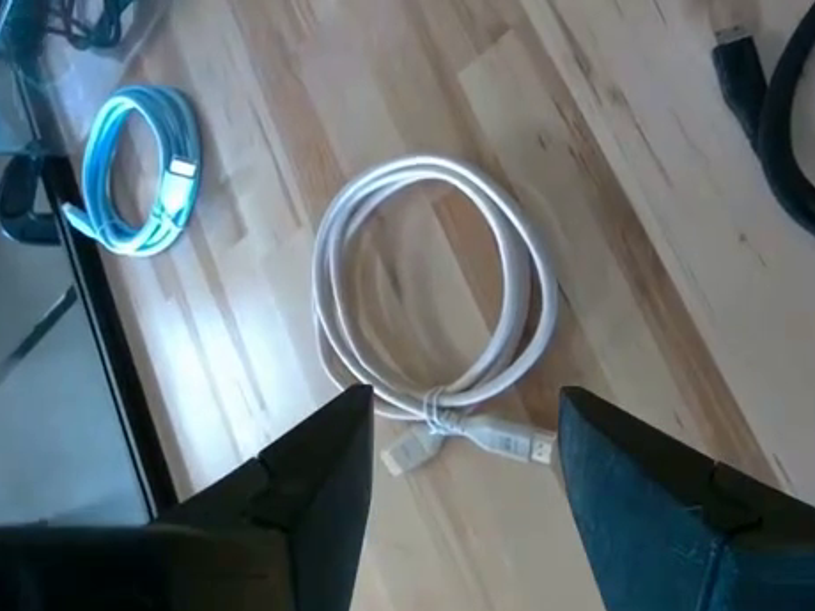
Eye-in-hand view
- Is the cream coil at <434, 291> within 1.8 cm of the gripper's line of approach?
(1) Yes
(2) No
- (2) No
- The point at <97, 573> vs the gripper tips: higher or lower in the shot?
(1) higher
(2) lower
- (2) lower
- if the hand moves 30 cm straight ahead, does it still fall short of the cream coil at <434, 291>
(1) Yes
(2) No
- (2) No
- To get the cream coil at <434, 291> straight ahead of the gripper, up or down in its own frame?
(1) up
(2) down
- (2) down
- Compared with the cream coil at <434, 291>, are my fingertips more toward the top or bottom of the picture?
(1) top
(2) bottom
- (2) bottom
